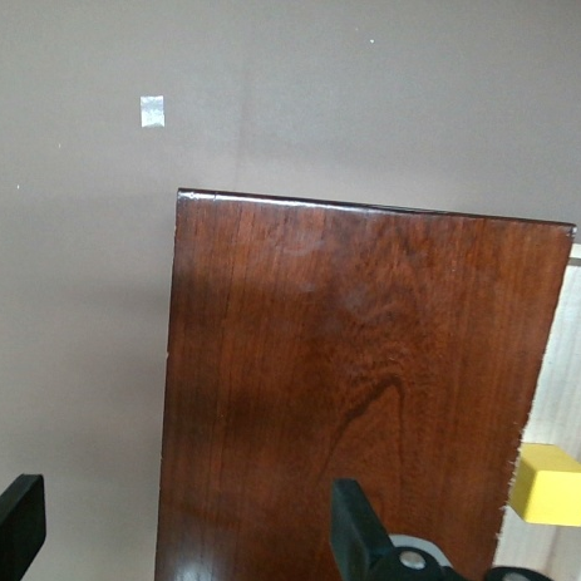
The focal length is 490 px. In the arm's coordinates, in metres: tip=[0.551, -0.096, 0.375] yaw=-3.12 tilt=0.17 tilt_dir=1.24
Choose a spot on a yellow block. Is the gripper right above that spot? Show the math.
Yellow block: pixel (554, 486)
Going straight down, the gripper lands at: (217, 336)
Error right in the picture ≈ 0.266 m
Error up in the picture ≈ -0.140 m
Picture right, in the arm's axes = (cos(yaw), sin(yaw)) = (cos(-3.12), sin(-3.12)) = (-1.000, -0.022)
Picture up, in the arm's axes = (-sin(yaw), cos(yaw)) = (0.022, -1.000)
Move = error right × picture right + error up × picture up = 0.266 × (-1.000, -0.022) + (-0.140) × (0.022, -1.000) = (-0.269, 0.134) m
Goal = tip + move = (0.551, -0.096) + (-0.269, 0.134) = (0.282, 0.038) m
Distance to move = √((-0.269)² + 0.134²) = 0.301 m
Lined up (within 0.02 m)? 0.301 ≥ 0.02, so no
